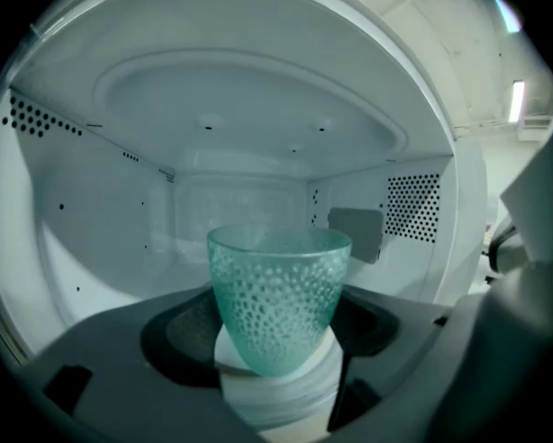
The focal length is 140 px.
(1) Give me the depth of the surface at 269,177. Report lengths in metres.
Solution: I'd say 0.278 metres.
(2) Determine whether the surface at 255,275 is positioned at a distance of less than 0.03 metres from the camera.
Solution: Nope.
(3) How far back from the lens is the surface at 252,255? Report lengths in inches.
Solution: Approximately 1.7 inches.
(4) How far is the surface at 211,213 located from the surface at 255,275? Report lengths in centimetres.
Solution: My estimate is 24.8 centimetres.
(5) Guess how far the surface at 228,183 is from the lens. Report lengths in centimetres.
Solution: The camera is 26.3 centimetres from the surface at 228,183.
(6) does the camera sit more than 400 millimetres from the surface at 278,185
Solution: Nope.
